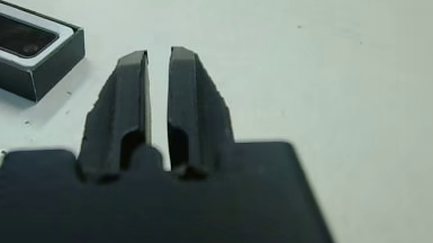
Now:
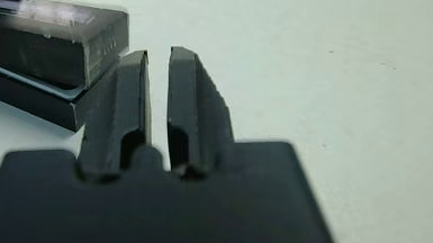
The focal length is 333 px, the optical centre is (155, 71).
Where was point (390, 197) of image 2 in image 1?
[344, 162]
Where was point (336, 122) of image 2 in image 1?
[298, 92]
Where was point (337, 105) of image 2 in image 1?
[301, 76]
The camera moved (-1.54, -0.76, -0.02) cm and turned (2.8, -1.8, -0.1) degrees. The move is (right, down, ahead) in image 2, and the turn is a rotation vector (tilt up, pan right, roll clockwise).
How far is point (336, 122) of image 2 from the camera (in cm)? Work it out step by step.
Same point in image 1: (298, 92)
Lens distortion: small
With the camera's turn undone = (298, 92) rotated by (-2.8, 1.8, 0.1) degrees = (311, 109)
Shift in x = 311 - 336 = -25 px
Pixels from centre = 311 - 155 = 156 px
Depth = (focal length * move right - pixels from centre * move ahead) / shift = (333 * (-1.54) - 156 * (-0.02)) / (-25) = (-512.82 - (-3.12)) / (-25) = -509.7 / (-25) = 20.4 cm
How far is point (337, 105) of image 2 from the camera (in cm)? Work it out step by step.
Same point in image 1: (301, 76)
Lens distortion: small
With the camera's turn undone = (301, 76) rotated by (-2.8, 1.8, 0.1) degrees = (314, 93)
Shift in x = 314 - 337 = -23 px
Pixels from centre = 314 - 155 = 159 px
Depth = (focal length * move right - pixels from centre * move ahead) / shift = (333 * (-1.54) - 159 * (-0.02)) / (-23) = (-512.82 - (-3.18)) / (-23) = -509.64 / (-23) = 22.2 cm
